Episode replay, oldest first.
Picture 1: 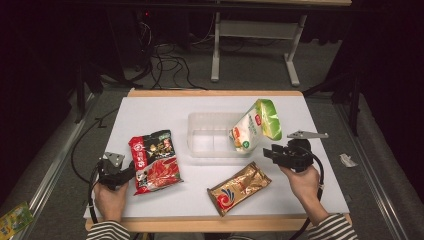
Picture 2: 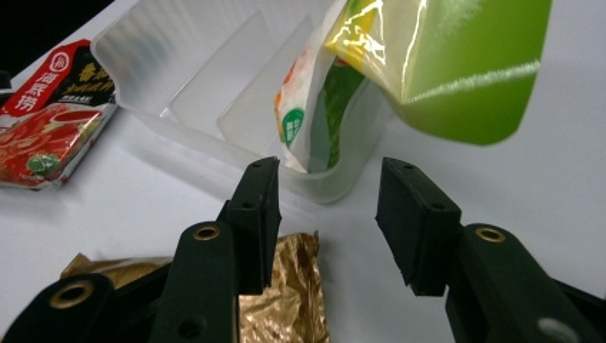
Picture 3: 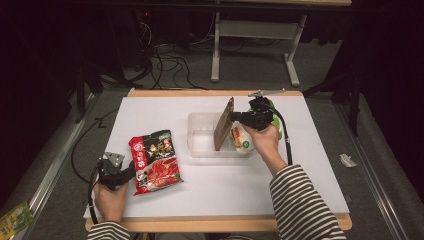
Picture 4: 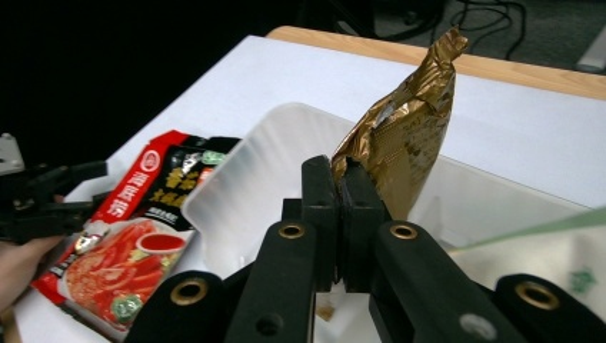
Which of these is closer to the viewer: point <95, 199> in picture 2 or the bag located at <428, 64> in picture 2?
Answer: The bag located at <428, 64> in picture 2.
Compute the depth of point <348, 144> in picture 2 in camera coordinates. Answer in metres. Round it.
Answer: 0.18 meters.
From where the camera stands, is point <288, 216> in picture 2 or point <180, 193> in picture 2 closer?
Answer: Point <288, 216> in picture 2.
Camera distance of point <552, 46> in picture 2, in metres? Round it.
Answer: 0.26 meters.
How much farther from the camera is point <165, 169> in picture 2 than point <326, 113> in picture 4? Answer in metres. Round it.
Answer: 0.05 meters.
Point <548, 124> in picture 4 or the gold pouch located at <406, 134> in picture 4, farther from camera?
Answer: Point <548, 124> in picture 4.
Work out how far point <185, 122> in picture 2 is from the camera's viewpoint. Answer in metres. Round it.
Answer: 0.25 meters.
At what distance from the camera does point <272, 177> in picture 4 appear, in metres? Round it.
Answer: 0.28 meters.
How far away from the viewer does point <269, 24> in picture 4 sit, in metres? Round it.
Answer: 1.37 meters.
